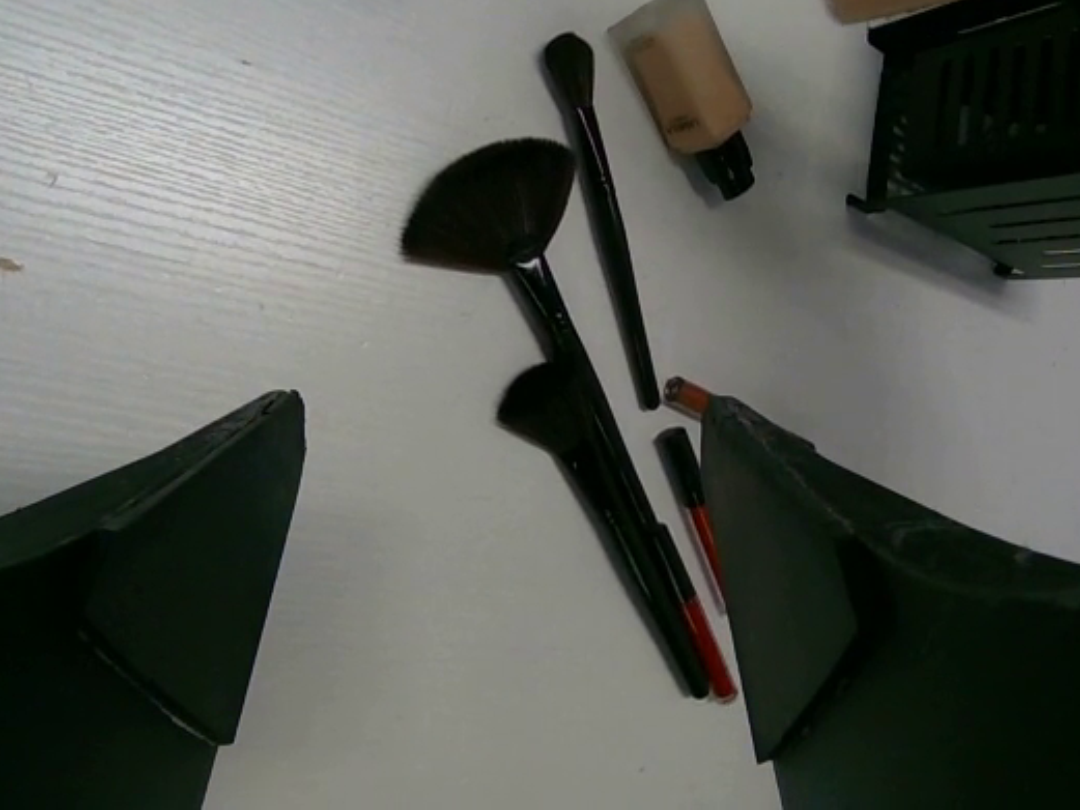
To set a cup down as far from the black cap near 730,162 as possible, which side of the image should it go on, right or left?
left

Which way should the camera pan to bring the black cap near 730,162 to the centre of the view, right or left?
right

